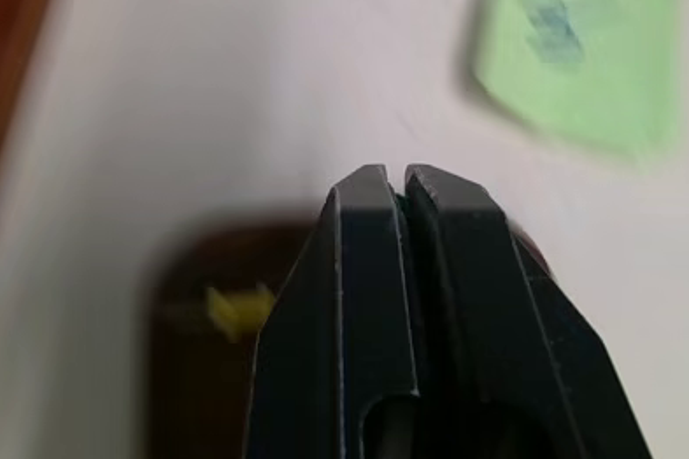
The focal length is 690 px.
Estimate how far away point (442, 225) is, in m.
0.07
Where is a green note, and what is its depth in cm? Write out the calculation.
Location: (600, 84)
Endpoints: (482, 26), (675, 60)
Apparent size = √((675 - 482)² + (60 - 26)²) = 196 px
True size ≈ 6.0 cm
Distance from the camera = focal length · true size / apparent size = 690 · 6.0 / 196 = 21.1 cm
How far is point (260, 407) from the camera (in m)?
0.06
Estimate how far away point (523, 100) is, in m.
0.20
